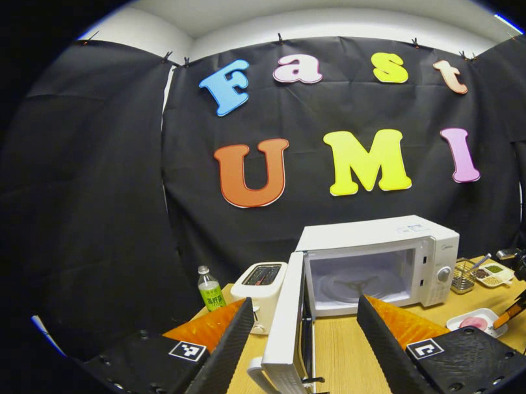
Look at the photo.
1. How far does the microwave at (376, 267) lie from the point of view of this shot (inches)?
Somewhere near 21.8 inches.
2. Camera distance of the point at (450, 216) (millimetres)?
604 millimetres, roughly.
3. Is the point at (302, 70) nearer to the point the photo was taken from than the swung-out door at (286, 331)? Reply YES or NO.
NO
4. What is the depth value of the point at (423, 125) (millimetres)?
648 millimetres or so.
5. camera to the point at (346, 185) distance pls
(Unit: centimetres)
74.2 centimetres from the camera.
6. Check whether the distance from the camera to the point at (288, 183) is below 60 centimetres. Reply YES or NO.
NO
